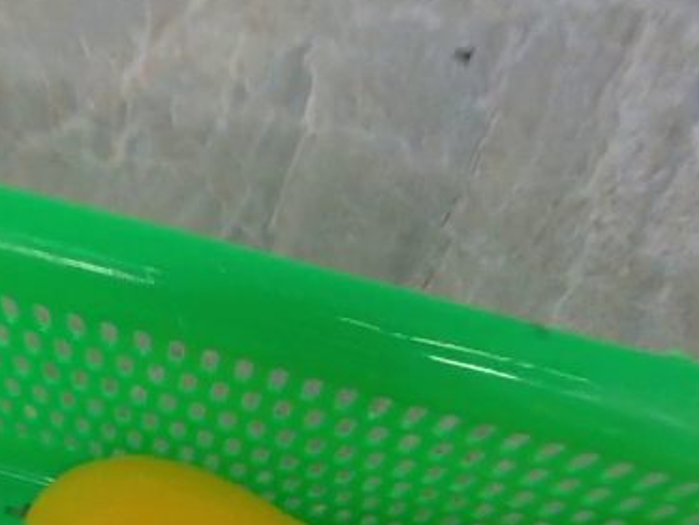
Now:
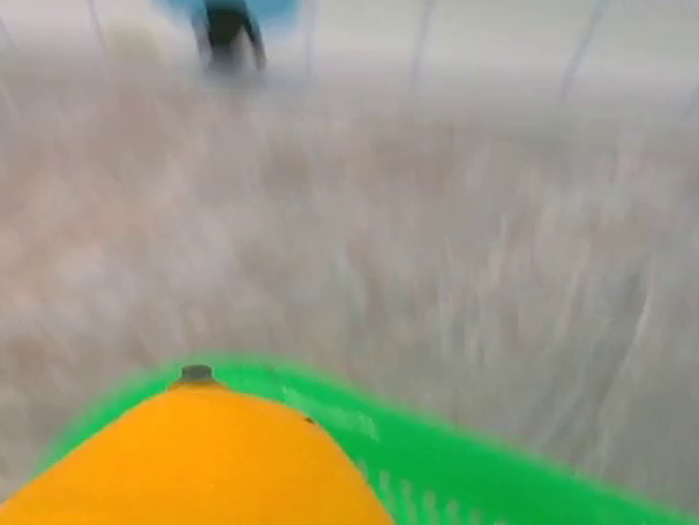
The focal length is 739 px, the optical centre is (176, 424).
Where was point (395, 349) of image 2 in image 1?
[26, 164]
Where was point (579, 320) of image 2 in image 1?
[241, 114]
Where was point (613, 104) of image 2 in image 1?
out of view
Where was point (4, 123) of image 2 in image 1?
out of view
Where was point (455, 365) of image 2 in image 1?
[101, 178]
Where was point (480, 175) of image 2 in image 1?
out of view
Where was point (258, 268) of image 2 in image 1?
out of view
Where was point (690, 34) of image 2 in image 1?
out of view
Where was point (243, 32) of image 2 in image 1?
out of view
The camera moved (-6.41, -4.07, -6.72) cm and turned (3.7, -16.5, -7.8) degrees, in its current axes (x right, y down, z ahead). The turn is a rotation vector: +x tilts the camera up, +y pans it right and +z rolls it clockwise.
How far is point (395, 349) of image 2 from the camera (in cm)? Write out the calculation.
Same point in image 1: (26, 164)
Lens distortion: small
Corrected for the turn = (26, 164) rotated by (-3.7, 16.5, 7.8) degrees = (274, 216)
Parallax in y = 216 - 349 = -133 px
Pixels from centre = 216 - 424 = -208 px
Depth = (focal length × move down - pixels from centre × move ahead) / parallax = (739 × (-4.07) - (-208) × (-6.72)) / (-133) = (-3007.73 - 1397.76) / (-133) = -4405.49 / (-133) = 33.1 cm
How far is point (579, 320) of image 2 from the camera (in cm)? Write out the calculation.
Same point in image 1: (241, 114)
Lens distortion: small
Corrected for the turn = (241, 114) rotated by (-3.7, 16.5, 7.8) degrees = (504, 174)
Parallax in y = 174 - 320 = -146 px
Pixels from centre = 174 - 424 = -250 px
Depth = (focal length × move down - pixels from centre × move ahead) / parallax = (739 × (-4.07) - (-250) × (-6.72)) / (-146) = (-3007.73 - 1680) / (-146) = -4687.73 / (-146) = 32.1 cm
